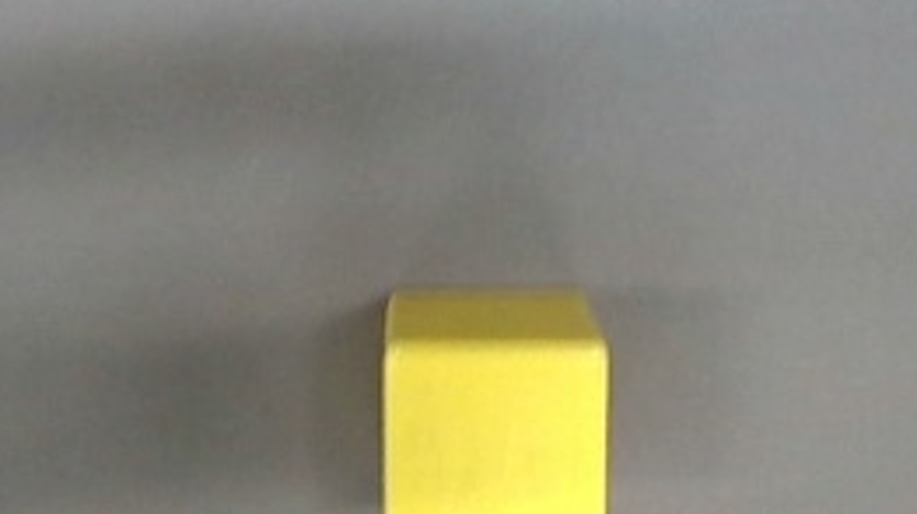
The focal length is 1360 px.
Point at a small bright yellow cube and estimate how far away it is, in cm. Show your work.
Location: (495, 372)
Edges: (386, 428), (607, 428)
Size in the image = 607 − 386 = 221 px
Actual size ≈ 4.8 cm
Depth = focal length × actual size ÷ size in the image = 1360 × 4.8 ÷ 221 = 29.5 cm
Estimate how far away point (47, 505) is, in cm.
34.9
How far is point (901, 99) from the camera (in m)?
0.34
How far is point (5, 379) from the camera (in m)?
0.35
